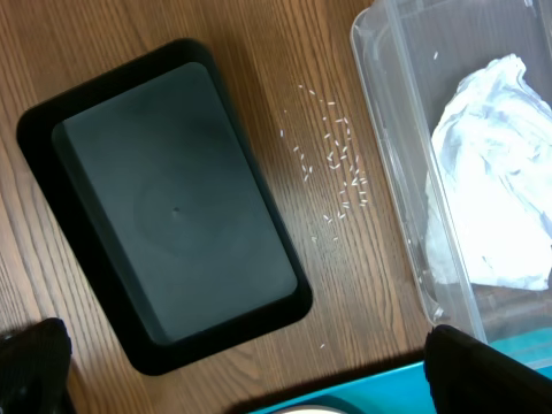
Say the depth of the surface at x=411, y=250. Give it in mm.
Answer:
384 mm
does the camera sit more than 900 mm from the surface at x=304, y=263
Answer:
no
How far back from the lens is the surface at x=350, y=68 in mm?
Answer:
356 mm
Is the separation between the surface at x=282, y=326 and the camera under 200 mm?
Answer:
no
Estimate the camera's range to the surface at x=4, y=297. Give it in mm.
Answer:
369 mm
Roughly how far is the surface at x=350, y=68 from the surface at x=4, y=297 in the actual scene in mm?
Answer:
420 mm
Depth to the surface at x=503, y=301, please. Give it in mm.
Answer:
392 mm
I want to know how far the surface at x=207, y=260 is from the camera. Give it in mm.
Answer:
375 mm
